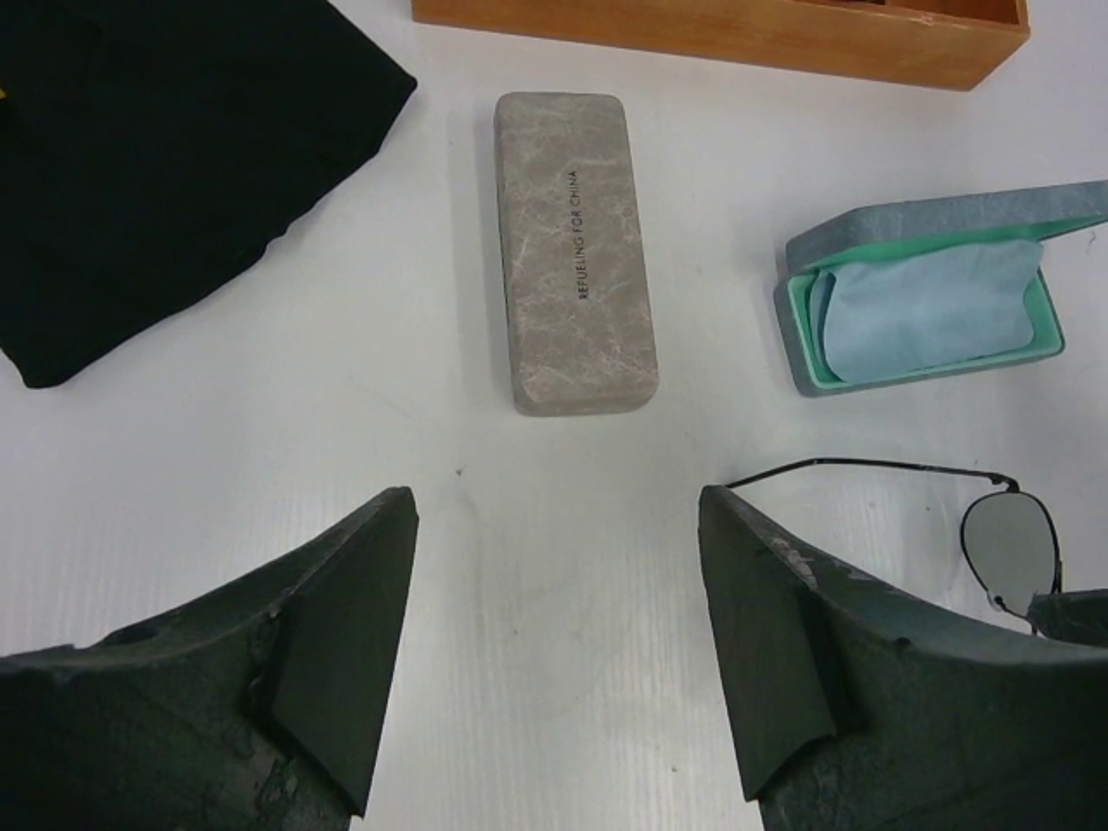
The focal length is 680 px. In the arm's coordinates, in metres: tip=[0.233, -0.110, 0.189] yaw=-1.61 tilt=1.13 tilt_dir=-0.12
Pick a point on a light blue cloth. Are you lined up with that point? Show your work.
Light blue cloth: pixel (894, 319)
Going straight down, the gripper lands at: (496, 545)
Gap right in the image ~ 0.212 m
Gap up in the image ~ 0.120 m
Image right, in the arm's axes = (cos(yaw), sin(yaw)) = (cos(-1.61), sin(-1.61)) = (-0.039, -0.999)
Image up, in the arm's axes = (-sin(yaw), cos(yaw)) = (0.999, -0.039)
Move = gap right * image right + gap up * image up = 0.212 * (-0.039, -0.999) + 0.120 * (0.999, -0.039) = (0.112, -0.216) m
Target = tip + move = (0.233, -0.110) + (0.112, -0.216) = (0.345, -0.326) m
Distance to move = sqrt(0.112**2 + (-0.216)**2) = 0.243 m
Lined up (within 0.02 m)? 0.243 >= 0.02, so no
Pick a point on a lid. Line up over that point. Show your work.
Lid: pixel (902, 229)
Going straight down, the gripper lands at: (496, 545)
Gap right in the image ~ 0.169 m
Gap up in the image ~ 0.132 m
Image right, in the arm's axes = (cos(yaw), sin(yaw)) = (cos(-1.61), sin(-1.61)) = (-0.039, -0.999)
Image up, in the arm's axes = (-sin(yaw), cos(yaw)) = (0.999, -0.039)
Move = gap right * image right + gap up * image up = 0.169 * (-0.039, -0.999) + 0.132 * (0.999, -0.039) = (0.125, -0.174) m
Target = tip + move = (0.233, -0.110) + (0.125, -0.174) = (0.358, -0.284) m
Distance to move = sqrt(0.125**2 + (-0.174)**2) = 0.214 m
Already lined up (within 0.02 m)? 0.214 >= 0.02, so no
